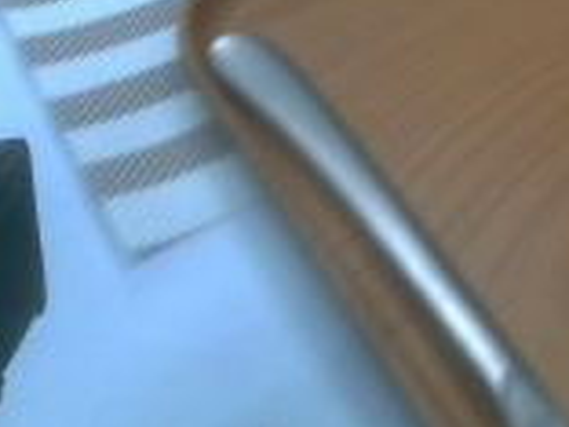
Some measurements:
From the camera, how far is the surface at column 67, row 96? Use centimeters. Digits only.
19.8

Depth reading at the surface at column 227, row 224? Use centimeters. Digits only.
18.3

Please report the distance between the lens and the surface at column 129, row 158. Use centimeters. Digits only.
18.9

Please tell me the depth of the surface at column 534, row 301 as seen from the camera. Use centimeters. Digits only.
17.1

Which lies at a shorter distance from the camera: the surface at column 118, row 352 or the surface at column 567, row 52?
surface at column 118, row 352

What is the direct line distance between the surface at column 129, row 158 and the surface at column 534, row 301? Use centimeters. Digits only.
9.7

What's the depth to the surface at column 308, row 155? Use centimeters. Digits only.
18.6

